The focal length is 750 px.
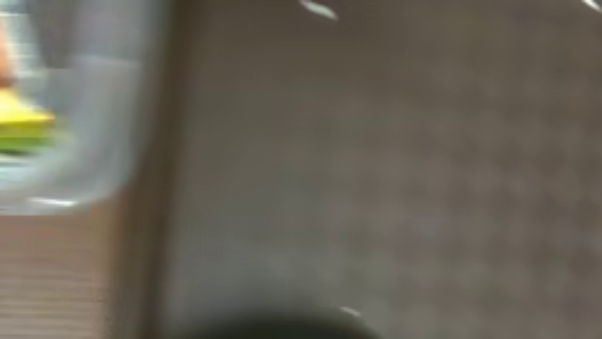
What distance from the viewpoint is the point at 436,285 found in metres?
0.267

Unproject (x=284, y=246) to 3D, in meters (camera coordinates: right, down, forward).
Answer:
(-0.006, 0.026, 0.252)

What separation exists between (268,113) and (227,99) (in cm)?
1.5

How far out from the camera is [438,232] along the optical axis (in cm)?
26.7

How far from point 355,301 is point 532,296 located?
0.228ft

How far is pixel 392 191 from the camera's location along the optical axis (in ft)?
0.859

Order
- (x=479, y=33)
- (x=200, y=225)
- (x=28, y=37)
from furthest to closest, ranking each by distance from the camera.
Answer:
(x=479, y=33), (x=200, y=225), (x=28, y=37)

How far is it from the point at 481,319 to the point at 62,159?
0.158 meters

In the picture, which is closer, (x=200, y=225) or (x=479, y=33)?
(x=200, y=225)

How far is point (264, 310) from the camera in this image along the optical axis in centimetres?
25.0

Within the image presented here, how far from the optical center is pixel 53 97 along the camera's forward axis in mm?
230

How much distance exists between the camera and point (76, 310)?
237 millimetres

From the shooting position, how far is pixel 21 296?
0.232 metres

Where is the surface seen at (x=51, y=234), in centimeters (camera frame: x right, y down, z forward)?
(-8.0, 2.1, 23.4)

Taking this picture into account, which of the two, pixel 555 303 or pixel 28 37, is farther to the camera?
pixel 555 303

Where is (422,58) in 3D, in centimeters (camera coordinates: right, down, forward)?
(4.2, -3.9, 26.4)

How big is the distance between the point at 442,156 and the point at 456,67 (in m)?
0.032

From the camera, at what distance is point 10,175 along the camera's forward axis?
0.737 ft

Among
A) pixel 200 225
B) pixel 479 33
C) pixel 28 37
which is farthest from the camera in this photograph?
pixel 479 33

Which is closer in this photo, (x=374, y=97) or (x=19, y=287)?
(x=19, y=287)

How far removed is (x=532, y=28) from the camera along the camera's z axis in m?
0.276

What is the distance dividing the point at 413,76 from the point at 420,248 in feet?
0.199

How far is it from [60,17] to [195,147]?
5.8 cm
